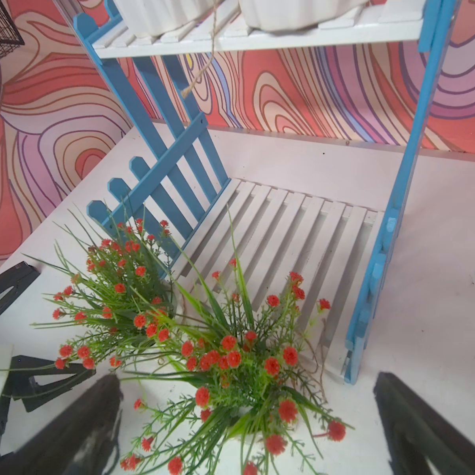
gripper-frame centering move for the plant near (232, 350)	1.5 cm left and 5.2 cm down
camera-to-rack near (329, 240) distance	39.1 cm
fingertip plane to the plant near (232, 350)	6.3 cm
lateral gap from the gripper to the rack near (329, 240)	11.0 cm right
